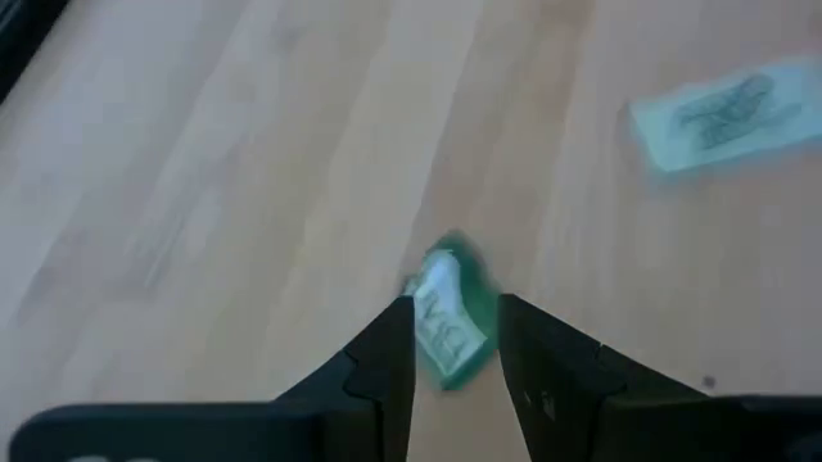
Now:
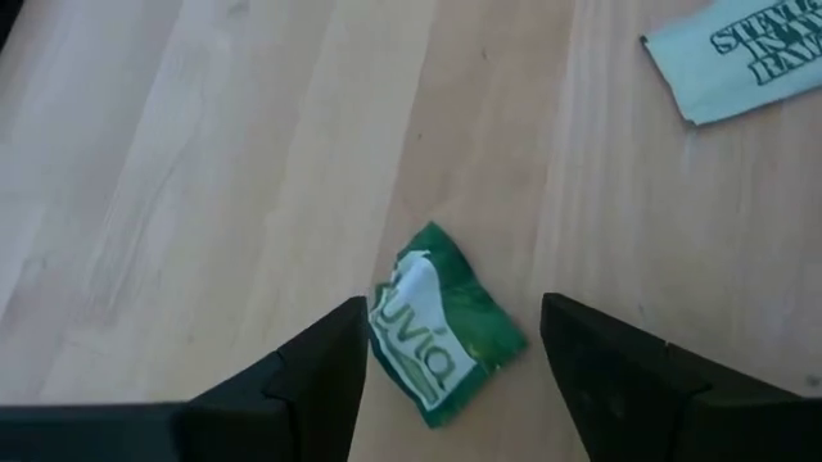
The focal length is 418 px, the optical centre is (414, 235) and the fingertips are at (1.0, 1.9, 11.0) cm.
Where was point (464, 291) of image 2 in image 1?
[479, 284]
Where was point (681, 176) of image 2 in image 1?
[649, 209]
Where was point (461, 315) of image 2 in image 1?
[476, 302]
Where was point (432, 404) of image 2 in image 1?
[448, 371]
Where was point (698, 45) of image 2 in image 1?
[667, 114]
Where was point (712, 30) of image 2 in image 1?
[677, 105]
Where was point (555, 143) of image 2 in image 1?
[555, 177]
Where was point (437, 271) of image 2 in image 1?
[459, 266]
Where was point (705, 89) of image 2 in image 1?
[670, 147]
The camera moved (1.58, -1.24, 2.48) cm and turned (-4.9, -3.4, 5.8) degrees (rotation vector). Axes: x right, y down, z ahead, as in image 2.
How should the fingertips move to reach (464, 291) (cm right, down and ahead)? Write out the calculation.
In image 1: (479, 284)
Lens distortion: small
Without the rotation = (479, 284) rotated by (4.9, 3.4, -5.8) degrees = (507, 240)
Shift in y = 240 − 291 = -51 px
Pixels from centre = 240 − 235 = 5 px
Depth = (focal length × move down − pixels from centre × move ahead) / shift = (418 × (-1.24) − 5 × 2.48) / (-51) = (-518.32 − 12.4) / (-51) = -530.72 / (-51) = 10.4 cm
Right of the camera = (x − centre x) × depth / focal length = (464 − 414) × 10.4 / 418 = 1.2 cm
Down from the camera = (y − centre y) × depth / focal length = (291 − 235) × 10.4 / 418 = 1.4 cm
Offset = (right, down, depth) − fingertips = (1.2, 1.4, 10.4) − (1.0, 1.9, 11.0) = (0.2, -0.5, -0.6) cm
Would closing now pinch that exact spot? yes
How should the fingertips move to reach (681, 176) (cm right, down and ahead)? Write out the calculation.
In image 1: (649, 209)
Lens distortion: small
Without the rotation = (649, 209) rotated by (4.9, 3.4, -5.8) degrees = (680, 145)
Shift in y = 145 − 176 = -31 px
Pixels from centre = 145 − 235 = -90 px
Depth = (focal length × move down − pixels from centre × move ahead) / shift = (418 × (-1.24) − (-90) × 2.48) / (-31) = (-518.32 − (-223.2)) / (-31) = -295.12 / (-31) = 9.5 cm
Right of the camera = (x − centre x) × depth / focal length = (681 − 414) × 9.5 / 418 = 6.1 cm
Down from the camera = (y − centre y) × depth / focal length = (176 − 235) × 9.5 / 418 = -1.3 cm
Offset = (right, down, depth) − fingertips = (6.1, -1.3, 9.5) − (1.0, 1.9, 11.0) = (5.1, -3.2, -1.5) cm
Would closing now pinch that exact spot? no
